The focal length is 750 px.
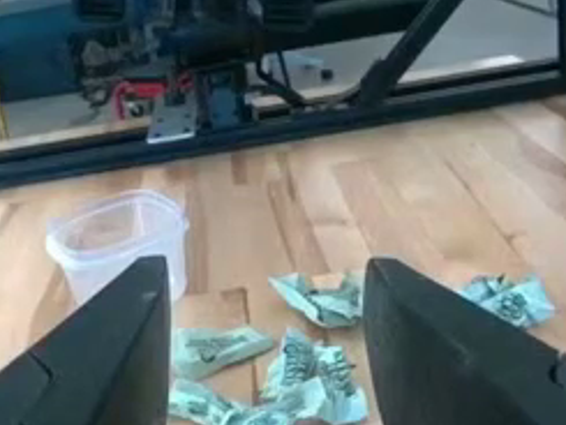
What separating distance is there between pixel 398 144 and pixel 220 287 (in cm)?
25.7

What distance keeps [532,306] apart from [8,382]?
1.466 feet

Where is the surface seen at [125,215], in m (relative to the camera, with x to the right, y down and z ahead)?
(-0.110, 0.002, 0.514)

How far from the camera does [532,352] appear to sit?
3.10 inches

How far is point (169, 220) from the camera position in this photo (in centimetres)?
49.2

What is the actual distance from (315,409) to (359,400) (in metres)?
0.025

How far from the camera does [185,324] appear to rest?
1.657 ft

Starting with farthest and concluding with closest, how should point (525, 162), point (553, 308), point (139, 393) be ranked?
point (525, 162) > point (553, 308) > point (139, 393)

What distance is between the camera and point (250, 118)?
0.821 metres

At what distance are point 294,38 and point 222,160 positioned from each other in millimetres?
202

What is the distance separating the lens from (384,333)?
9.9 cm

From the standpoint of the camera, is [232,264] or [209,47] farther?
[209,47]

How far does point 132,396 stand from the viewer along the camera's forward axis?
0.076 meters

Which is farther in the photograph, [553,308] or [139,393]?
[553,308]

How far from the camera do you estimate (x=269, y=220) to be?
61.6 centimetres

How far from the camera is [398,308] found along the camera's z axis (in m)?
0.094

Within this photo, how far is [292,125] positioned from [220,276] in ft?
0.899

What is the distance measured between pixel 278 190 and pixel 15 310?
0.803ft

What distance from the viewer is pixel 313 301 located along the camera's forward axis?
19.81 inches

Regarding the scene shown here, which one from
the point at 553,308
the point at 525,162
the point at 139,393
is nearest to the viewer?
the point at 139,393

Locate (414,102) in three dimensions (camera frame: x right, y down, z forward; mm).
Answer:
(135, -116, 796)

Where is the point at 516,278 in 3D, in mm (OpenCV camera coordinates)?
(150, 42, 511)

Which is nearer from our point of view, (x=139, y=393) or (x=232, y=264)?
(x=139, y=393)
